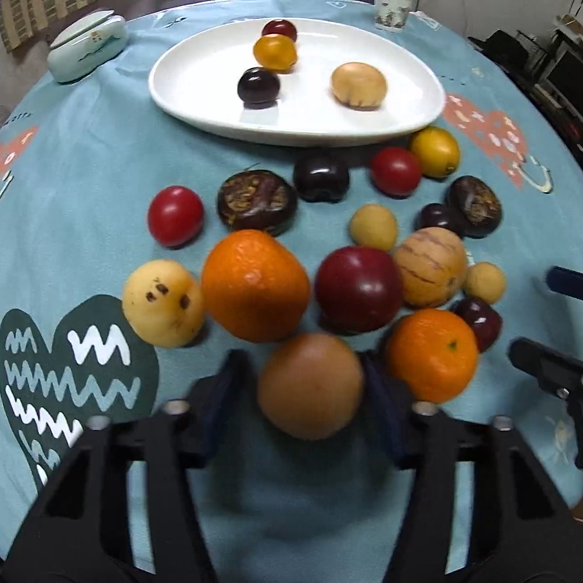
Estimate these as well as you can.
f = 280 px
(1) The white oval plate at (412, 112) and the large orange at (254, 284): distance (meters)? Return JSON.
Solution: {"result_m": 0.196}
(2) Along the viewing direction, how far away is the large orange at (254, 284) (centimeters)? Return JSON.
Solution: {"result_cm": 9.7}
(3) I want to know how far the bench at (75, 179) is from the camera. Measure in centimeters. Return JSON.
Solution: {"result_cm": 14.5}
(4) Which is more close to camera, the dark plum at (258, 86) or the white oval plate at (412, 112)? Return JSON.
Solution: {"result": "dark plum"}
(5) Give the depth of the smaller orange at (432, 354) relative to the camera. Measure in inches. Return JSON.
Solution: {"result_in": 3.8}
